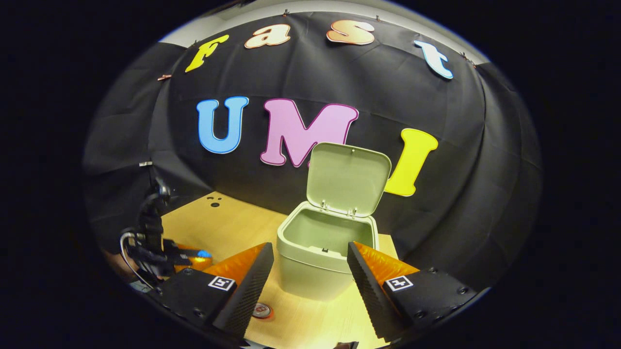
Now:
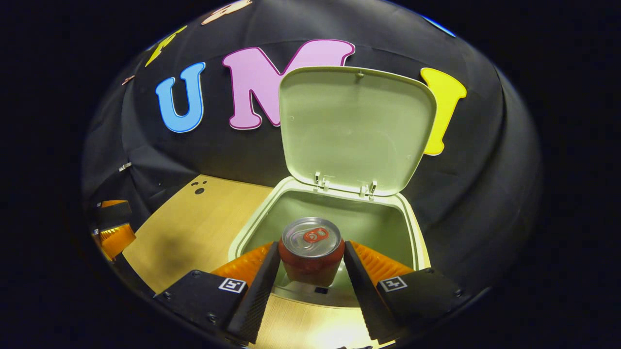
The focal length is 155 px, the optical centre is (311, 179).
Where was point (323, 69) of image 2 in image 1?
[336, 144]
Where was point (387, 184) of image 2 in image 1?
[363, 210]
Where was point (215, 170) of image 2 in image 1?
[232, 190]
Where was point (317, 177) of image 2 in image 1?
[323, 203]
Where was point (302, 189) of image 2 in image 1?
[313, 209]
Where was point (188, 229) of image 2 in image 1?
[203, 232]
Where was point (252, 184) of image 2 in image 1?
[263, 208]
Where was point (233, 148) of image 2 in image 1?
[256, 176]
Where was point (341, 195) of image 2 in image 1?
[336, 214]
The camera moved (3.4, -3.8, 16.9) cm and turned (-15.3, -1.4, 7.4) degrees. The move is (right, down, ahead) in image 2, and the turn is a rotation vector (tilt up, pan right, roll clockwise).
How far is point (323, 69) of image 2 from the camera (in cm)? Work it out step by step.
In image 1: (336, 144)
Lens distortion: too large to triangulate
Depth: about 13.2 cm
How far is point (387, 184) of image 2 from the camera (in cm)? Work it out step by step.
In image 1: (363, 210)
Lens distortion: too large to triangulate
Depth: about 21.5 cm
